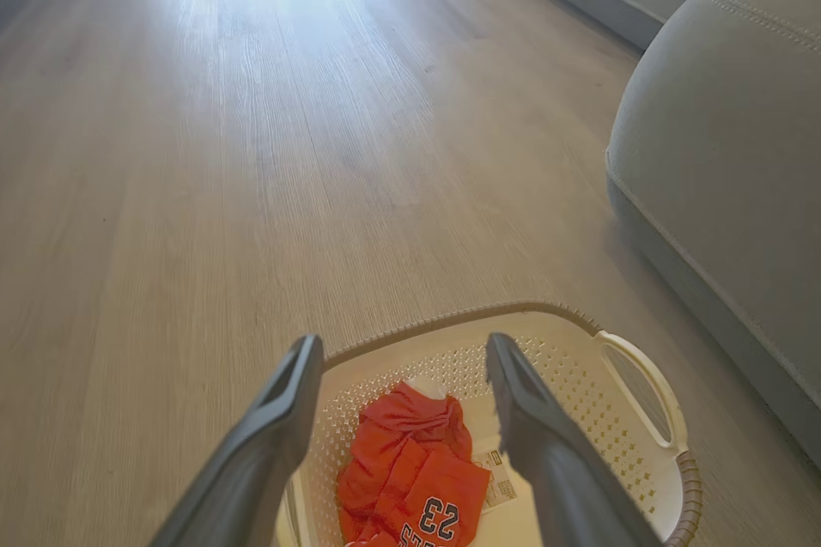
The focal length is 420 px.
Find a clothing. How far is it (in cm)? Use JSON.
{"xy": [410, 491], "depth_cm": 39.2}
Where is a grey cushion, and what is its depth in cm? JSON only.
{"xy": [787, 156], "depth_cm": 34.1}
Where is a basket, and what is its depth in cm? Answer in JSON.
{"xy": [609, 386], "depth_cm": 37.5}
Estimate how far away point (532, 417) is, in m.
0.078
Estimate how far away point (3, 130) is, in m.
0.956
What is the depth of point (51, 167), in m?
0.850
